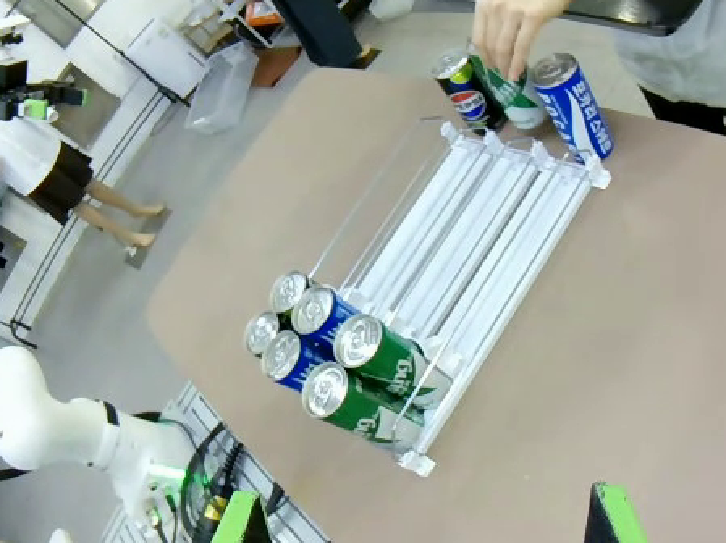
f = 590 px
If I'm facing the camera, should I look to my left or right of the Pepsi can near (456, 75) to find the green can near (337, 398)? Right.
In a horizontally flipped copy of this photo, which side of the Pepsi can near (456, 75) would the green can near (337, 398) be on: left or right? Right.
